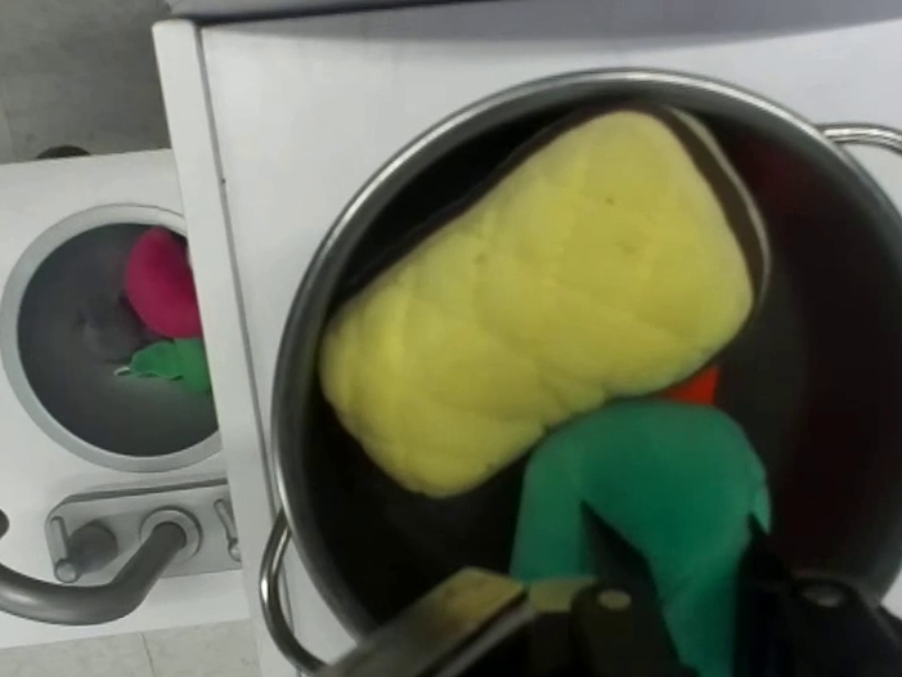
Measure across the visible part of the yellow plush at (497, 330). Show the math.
True size ≈ 8.2 cm
Edge pixels: (346, 429), (735, 177)
Size in the image = √((735 − 346)² + (429 − 177)²) = 463 px
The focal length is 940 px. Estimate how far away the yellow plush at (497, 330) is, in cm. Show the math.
Depth = focal length × true size / size in the image = 940 × 8.2 / 463 = 16.6 cm
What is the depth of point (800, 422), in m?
0.19
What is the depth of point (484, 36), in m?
0.20
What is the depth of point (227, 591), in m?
0.59
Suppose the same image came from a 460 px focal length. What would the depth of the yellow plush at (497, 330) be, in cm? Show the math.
Depth = focal length × true size / size in the image = 460 × 8.2 / 463 = 8.1 cm
